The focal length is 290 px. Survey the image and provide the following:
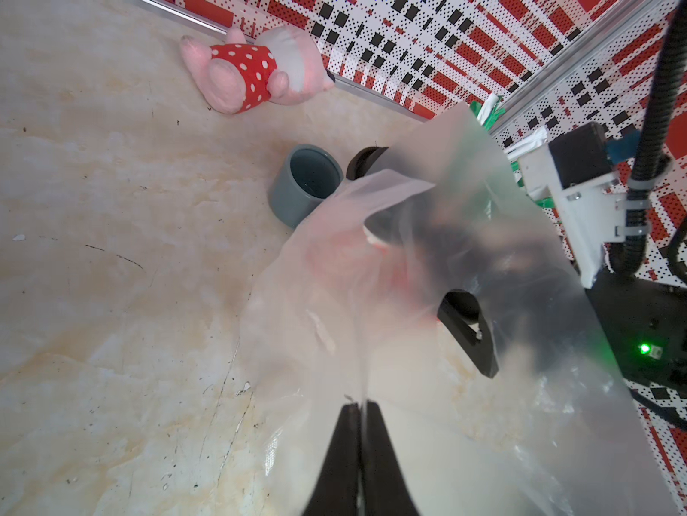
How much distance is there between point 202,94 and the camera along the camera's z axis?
15.20 inches

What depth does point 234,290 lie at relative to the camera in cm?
31.9

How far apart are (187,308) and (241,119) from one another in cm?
25.0

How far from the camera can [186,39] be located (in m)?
0.338

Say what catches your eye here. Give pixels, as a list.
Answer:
- clear plastic carrier bag (431, 268)
- short grey-blue cup (306, 183)

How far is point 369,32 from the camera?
1.752 ft

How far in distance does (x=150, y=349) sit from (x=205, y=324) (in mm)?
47

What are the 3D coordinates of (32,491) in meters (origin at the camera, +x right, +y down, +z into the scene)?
(-0.211, 0.148, 0.209)

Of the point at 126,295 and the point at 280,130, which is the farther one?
the point at 280,130

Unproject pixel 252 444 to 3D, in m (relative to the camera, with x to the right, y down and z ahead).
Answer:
(-0.085, 0.164, 0.279)

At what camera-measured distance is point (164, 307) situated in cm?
28.3

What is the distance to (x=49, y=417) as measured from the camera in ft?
0.736

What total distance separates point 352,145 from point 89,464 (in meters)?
0.476

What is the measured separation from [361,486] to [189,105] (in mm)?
427

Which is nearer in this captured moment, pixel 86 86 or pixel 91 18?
pixel 86 86

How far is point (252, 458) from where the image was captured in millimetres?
275

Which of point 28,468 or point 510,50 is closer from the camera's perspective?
point 28,468

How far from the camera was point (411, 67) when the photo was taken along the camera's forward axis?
60.8 centimetres
